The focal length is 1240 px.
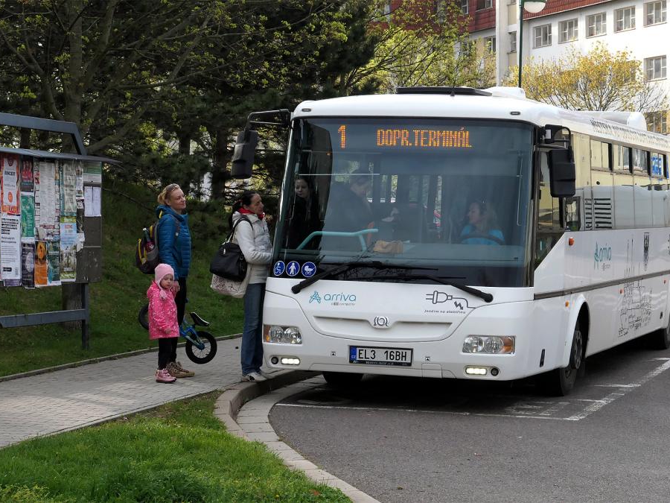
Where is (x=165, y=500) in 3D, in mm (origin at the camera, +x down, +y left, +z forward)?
(1204, 820, 6045)

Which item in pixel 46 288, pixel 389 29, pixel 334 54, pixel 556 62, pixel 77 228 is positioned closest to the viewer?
pixel 77 228

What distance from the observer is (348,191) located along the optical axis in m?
10.8

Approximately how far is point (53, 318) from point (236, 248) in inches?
100

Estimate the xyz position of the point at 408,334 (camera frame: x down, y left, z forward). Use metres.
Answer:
(0.70, -0.62, 10.42)

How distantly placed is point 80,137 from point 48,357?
97.4 inches

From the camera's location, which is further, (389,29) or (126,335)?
(389,29)

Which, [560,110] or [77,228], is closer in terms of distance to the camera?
[560,110]

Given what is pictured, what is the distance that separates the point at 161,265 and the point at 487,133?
3347mm

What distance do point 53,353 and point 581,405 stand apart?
19.1 ft

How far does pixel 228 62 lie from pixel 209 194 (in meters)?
3.37

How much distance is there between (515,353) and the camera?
33.6 ft

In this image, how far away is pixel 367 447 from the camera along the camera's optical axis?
8802 millimetres

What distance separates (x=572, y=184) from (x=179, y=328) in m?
4.06

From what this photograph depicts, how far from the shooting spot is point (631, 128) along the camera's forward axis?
14.6 metres

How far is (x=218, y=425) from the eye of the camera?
29.7 feet

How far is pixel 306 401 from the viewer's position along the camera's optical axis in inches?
443

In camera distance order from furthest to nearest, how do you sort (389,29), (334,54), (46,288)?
(389,29), (334,54), (46,288)

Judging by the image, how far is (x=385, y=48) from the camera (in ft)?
85.5

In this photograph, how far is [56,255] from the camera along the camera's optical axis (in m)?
13.3

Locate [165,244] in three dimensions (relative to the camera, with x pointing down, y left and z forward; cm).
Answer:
(-6, 164, 1207)

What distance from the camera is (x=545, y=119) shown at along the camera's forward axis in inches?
435

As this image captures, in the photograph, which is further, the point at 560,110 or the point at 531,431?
the point at 560,110
